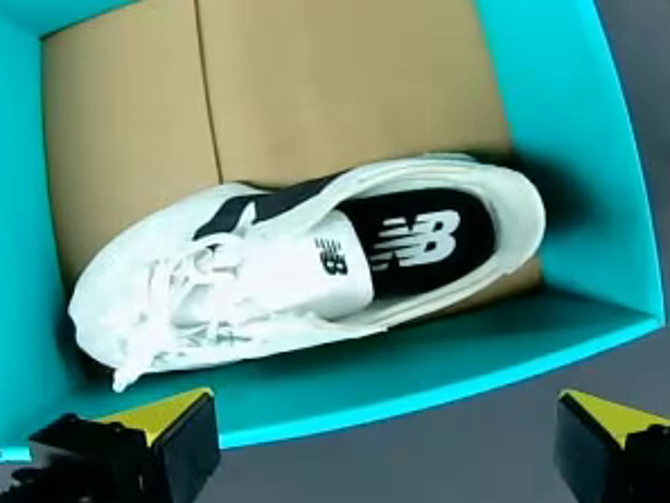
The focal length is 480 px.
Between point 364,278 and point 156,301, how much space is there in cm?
11.0

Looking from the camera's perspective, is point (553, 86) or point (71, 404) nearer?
point (553, 86)

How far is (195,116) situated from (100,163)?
0.083 metres

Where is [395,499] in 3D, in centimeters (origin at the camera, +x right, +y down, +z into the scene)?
(4.3, 19.6, 33.6)

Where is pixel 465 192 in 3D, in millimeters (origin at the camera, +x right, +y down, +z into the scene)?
(76, -34, 269)

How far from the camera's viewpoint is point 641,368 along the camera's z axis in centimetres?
33.1

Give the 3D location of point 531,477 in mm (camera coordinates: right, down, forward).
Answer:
(156, 189, 335)

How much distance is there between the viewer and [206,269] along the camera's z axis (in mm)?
238

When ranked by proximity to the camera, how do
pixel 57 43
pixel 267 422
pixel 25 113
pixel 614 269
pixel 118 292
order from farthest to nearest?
pixel 57 43
pixel 25 113
pixel 118 292
pixel 614 269
pixel 267 422

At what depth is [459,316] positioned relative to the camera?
315mm

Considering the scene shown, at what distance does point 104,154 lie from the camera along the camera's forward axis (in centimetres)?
32.1

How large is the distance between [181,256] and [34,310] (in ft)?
0.457

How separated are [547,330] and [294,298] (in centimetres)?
13.3

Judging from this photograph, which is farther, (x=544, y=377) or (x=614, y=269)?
(x=544, y=377)

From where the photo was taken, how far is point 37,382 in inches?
10.32

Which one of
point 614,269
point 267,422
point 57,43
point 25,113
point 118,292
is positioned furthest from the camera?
point 57,43

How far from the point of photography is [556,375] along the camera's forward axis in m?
0.332

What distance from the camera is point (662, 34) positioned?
32.0cm

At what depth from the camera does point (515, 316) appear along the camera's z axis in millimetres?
274

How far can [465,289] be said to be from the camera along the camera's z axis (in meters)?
0.236

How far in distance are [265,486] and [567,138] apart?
325 millimetres

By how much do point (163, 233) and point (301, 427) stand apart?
14.2 cm
